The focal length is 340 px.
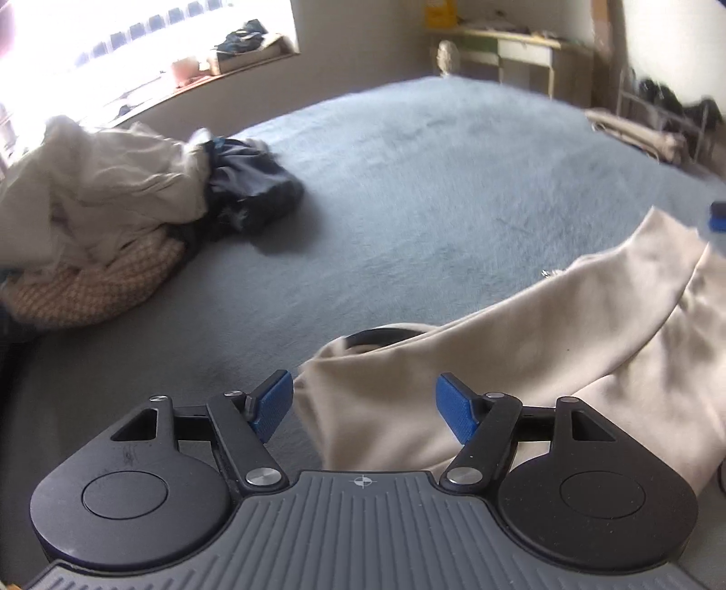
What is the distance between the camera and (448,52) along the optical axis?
3.075 feet

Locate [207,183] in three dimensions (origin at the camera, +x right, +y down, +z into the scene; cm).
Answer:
(-21.5, -16.3, 40.5)

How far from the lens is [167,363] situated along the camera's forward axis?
272 millimetres

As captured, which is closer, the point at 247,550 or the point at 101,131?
the point at 247,550

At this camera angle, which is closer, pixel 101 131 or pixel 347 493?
pixel 347 493

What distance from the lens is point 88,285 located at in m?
0.299

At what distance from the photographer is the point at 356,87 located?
141.0 cm

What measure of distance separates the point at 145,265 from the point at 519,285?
1.323 ft

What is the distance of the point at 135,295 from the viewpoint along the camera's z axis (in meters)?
0.328

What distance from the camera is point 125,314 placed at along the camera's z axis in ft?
1.077

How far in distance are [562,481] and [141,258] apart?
426 mm

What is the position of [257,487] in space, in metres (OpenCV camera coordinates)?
(-0.021, 0.037, 0.058)

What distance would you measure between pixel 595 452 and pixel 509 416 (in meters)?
0.028

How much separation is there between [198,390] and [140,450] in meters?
0.210

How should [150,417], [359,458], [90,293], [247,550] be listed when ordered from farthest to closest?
[90,293], [359,458], [150,417], [247,550]

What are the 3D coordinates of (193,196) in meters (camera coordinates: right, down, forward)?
(-0.224, -0.139, 0.387)

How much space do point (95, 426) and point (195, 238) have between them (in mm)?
263

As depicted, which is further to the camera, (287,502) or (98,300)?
(98,300)

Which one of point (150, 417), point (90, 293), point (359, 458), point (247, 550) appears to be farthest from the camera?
point (90, 293)

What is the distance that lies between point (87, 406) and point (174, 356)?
0.408 ft

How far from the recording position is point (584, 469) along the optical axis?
56mm

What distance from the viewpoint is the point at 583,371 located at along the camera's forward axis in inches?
7.64

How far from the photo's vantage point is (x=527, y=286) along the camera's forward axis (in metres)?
0.281
